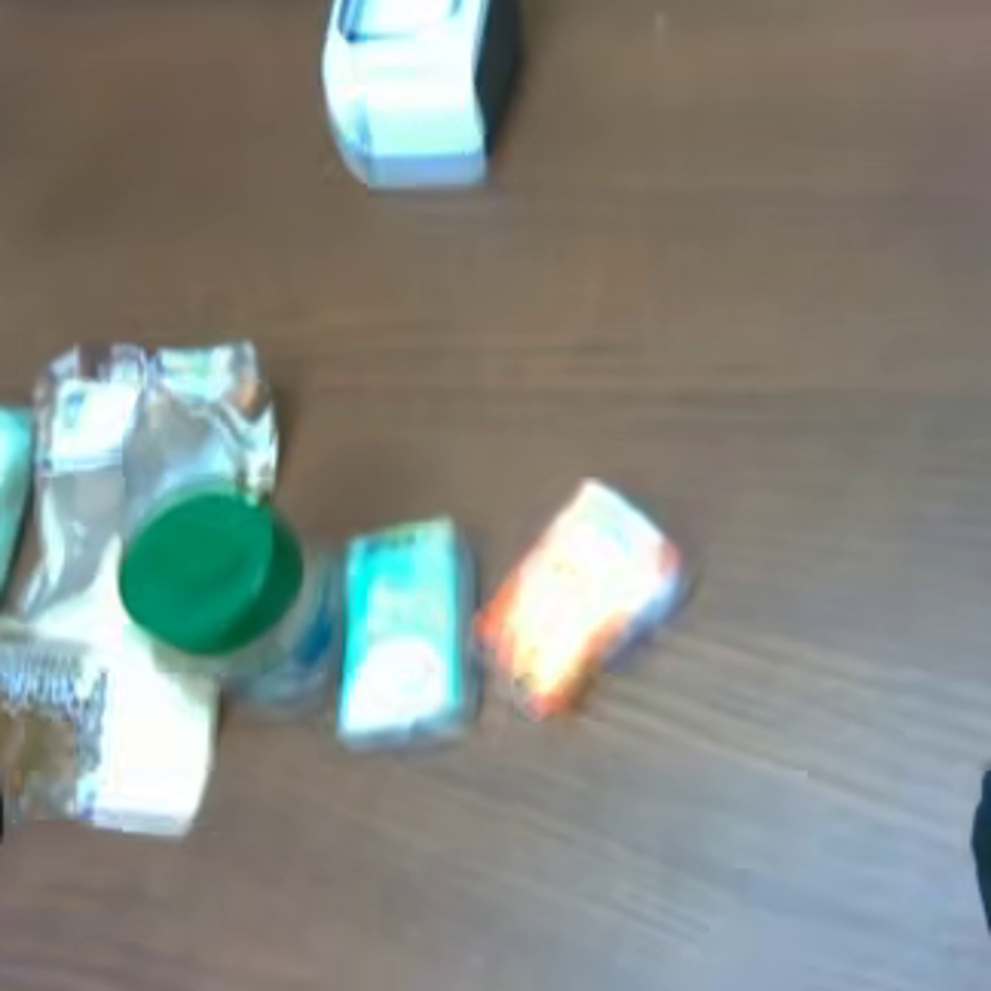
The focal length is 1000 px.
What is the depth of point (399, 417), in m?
0.477
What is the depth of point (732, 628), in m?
0.374
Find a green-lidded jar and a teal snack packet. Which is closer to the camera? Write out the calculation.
Green-lidded jar: pixel (224, 582), depth ≈ 35.5 cm
Teal snack packet: pixel (408, 564), depth ≈ 39.9 cm
Compare the depths: 35.5 < 39.9
Closer to the camera: green-lidded jar
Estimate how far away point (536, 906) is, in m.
0.346
